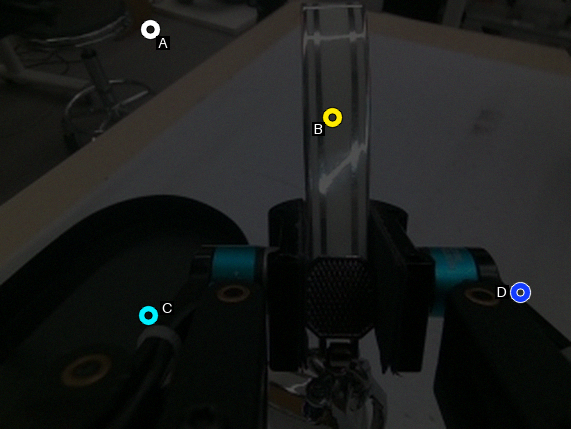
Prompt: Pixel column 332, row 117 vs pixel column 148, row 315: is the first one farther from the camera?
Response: no

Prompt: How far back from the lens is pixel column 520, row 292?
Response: 27.4 cm

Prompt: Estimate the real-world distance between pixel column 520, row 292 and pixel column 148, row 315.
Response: 26.6 cm

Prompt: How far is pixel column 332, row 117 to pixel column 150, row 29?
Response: 231.9 cm

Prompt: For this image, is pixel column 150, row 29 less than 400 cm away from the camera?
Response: yes

